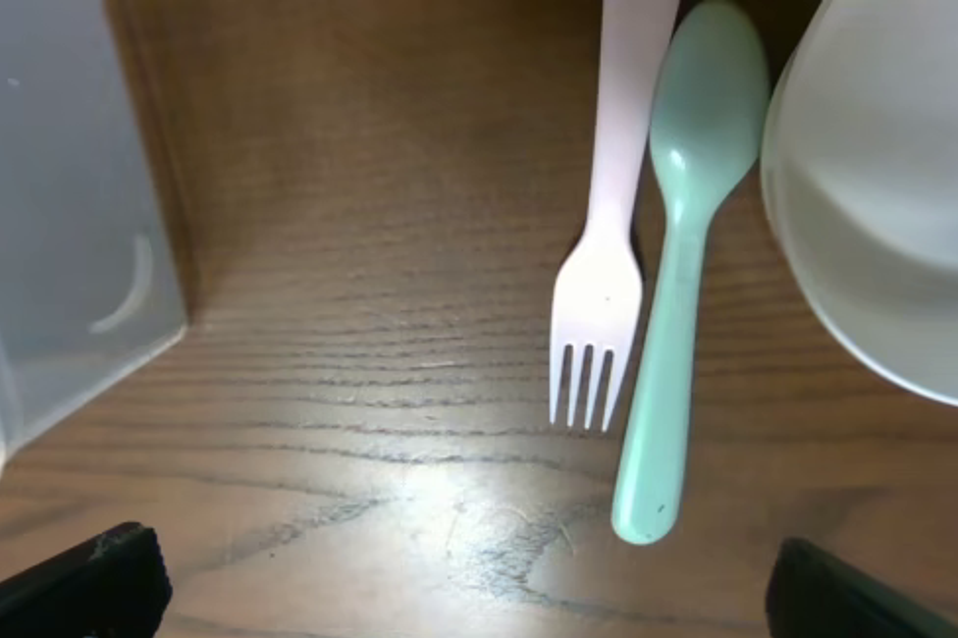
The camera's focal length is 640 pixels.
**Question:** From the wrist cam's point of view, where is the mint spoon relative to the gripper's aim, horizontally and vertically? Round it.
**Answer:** Right by 3 inches / up by 3 inches.

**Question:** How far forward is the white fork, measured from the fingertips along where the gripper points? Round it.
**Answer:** 4 inches.

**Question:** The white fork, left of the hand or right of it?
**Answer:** Right.

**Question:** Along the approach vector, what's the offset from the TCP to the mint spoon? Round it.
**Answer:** 5 inches.

